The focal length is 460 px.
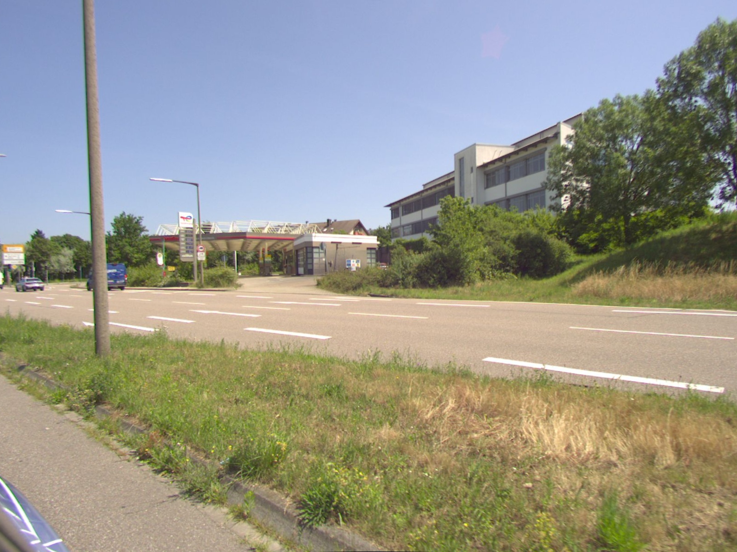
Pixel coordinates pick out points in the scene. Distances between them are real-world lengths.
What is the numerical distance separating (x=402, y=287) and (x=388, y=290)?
0.78m

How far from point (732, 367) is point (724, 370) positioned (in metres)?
0.16

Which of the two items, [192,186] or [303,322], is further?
[192,186]

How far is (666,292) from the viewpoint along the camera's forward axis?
1517 centimetres

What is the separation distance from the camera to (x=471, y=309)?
50.4 ft

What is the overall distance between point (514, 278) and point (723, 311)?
51.6 ft

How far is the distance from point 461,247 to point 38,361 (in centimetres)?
1936

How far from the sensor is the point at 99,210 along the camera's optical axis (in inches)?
295

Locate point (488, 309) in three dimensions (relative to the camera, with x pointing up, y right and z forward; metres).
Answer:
(-1.07, 3.93, 15.00)

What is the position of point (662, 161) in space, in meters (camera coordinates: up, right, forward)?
(5.27, 13.89, 21.38)

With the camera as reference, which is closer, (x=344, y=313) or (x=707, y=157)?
(x=344, y=313)

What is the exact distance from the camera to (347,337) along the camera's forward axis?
10152 millimetres

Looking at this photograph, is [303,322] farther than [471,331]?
Yes

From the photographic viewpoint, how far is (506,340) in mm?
8962

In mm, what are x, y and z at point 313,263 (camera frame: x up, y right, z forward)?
(1281, -5871, 49565)

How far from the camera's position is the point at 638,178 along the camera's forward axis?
27796 mm

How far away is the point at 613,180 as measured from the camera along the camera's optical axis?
31182mm

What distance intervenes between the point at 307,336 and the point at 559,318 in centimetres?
652

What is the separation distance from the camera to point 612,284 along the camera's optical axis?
16.6 meters

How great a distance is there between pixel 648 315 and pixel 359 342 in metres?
7.67

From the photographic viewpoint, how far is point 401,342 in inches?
364

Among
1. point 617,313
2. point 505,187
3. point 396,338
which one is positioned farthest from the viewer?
point 505,187

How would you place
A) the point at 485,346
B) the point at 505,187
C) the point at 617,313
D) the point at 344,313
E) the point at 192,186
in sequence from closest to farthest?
the point at 485,346 < the point at 617,313 < the point at 344,313 < the point at 192,186 < the point at 505,187
